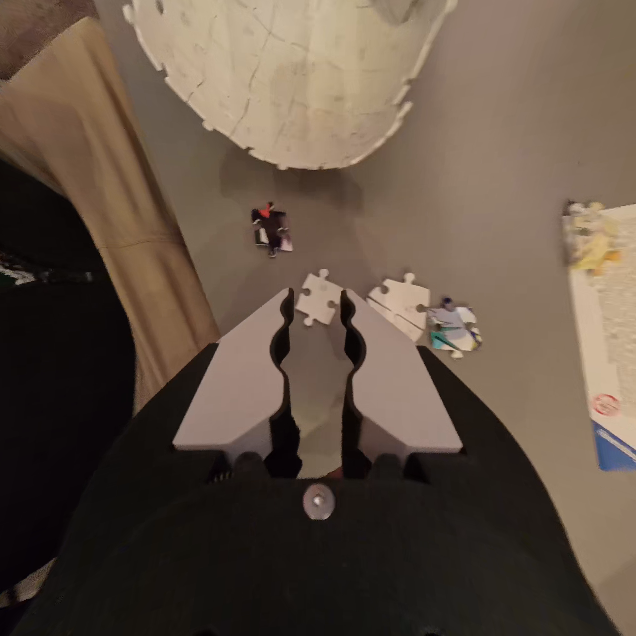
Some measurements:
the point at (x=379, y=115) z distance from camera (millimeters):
150
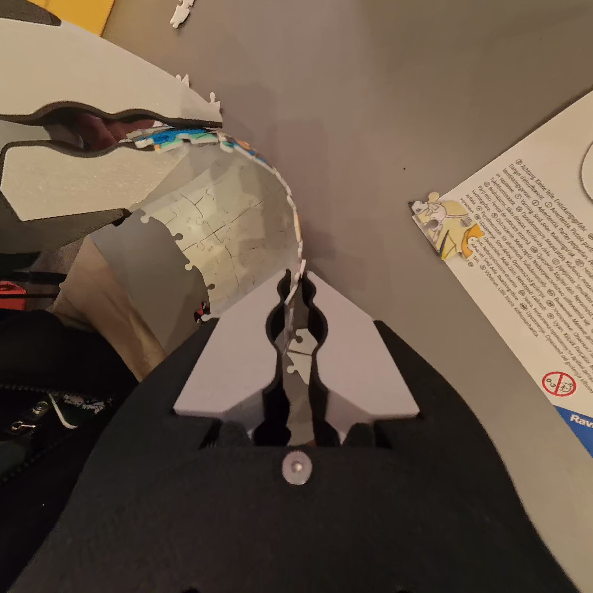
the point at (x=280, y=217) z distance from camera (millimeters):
150
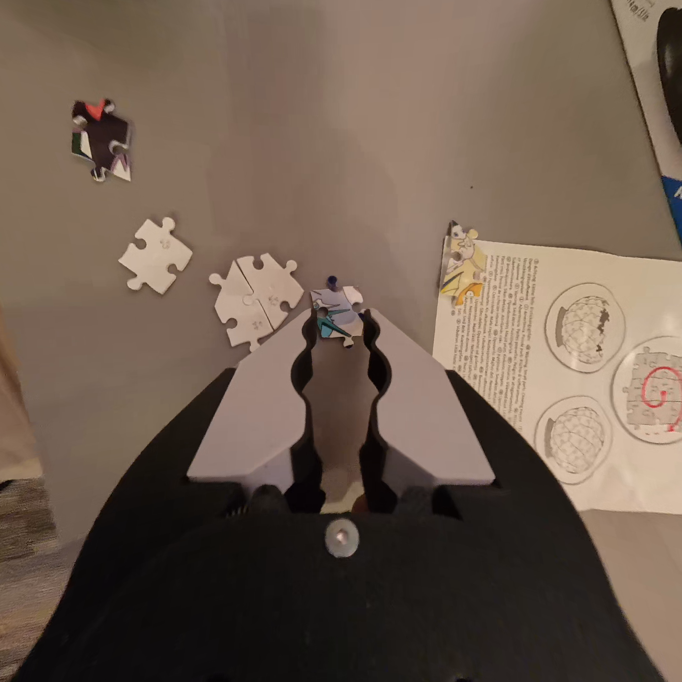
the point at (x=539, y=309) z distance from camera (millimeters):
163
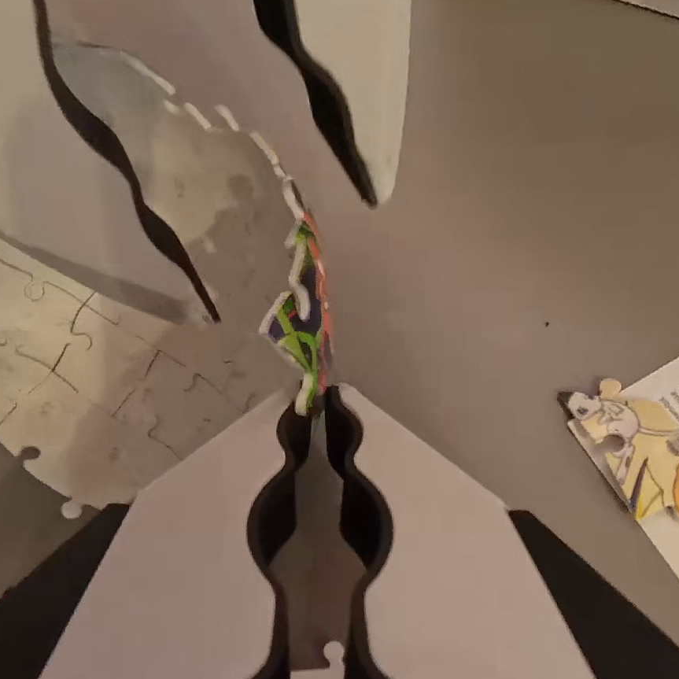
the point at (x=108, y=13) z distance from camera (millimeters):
289
